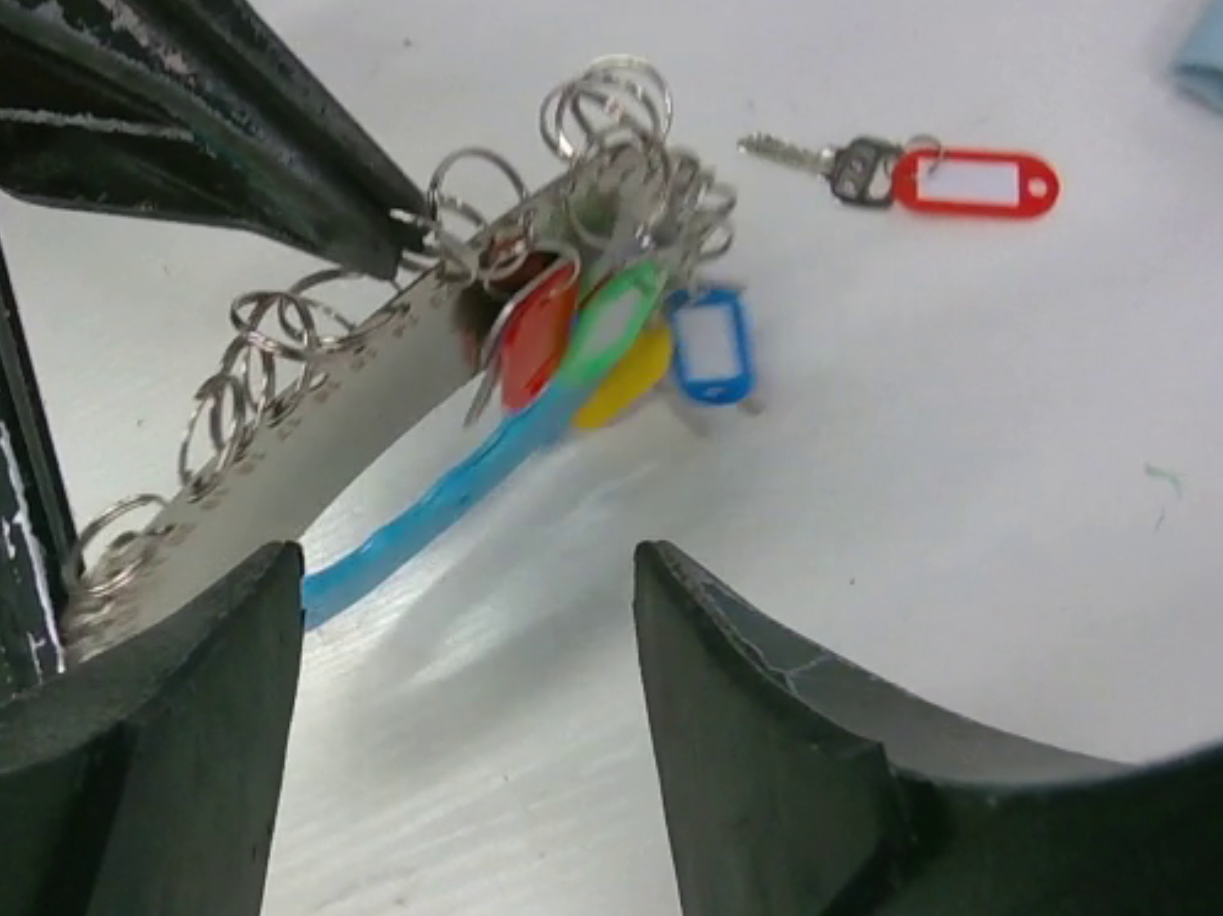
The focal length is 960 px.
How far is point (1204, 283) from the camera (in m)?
0.271
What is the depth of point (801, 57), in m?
0.319
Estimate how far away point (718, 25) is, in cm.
32.9
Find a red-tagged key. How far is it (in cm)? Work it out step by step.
Position in the image: (968, 182)
Edge pixels: (892, 178), (1058, 188)
Span in the image = sqrt((1058 - 892)**2 + (188 - 178)**2) = 166 px
Actual span ~ 4.8 cm
Distance = focal length * actual span / span in the image = 960 * 4.8 / 166 = 27.8 cm
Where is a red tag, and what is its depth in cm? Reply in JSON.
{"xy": [534, 347], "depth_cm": 17.8}
